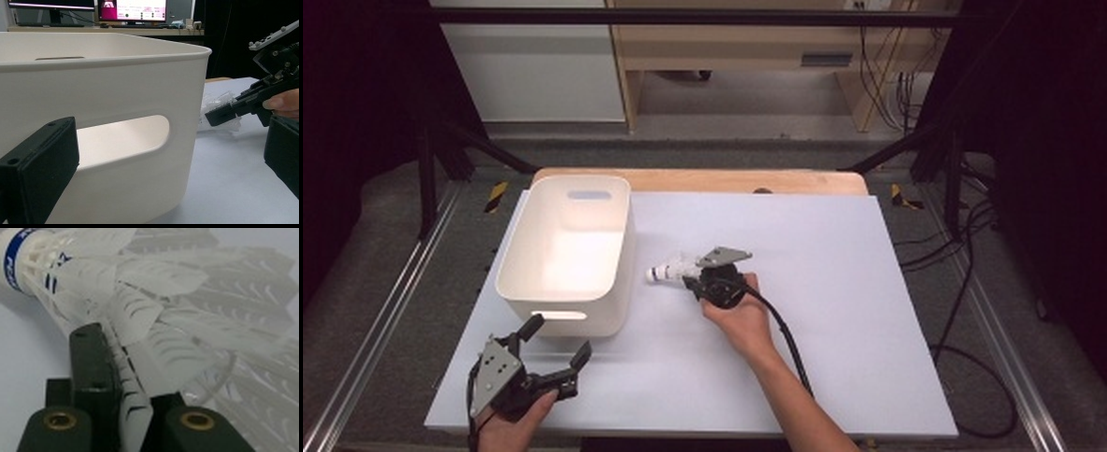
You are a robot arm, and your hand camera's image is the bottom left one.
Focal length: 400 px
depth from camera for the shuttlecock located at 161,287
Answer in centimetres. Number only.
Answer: 11.5
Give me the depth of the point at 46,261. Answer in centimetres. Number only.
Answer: 12.8
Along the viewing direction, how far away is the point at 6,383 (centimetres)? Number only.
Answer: 13.4
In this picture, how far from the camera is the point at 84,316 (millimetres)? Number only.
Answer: 111
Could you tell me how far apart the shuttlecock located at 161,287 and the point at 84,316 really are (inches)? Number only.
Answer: 0.9
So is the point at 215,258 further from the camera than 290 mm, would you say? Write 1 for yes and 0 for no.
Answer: 0
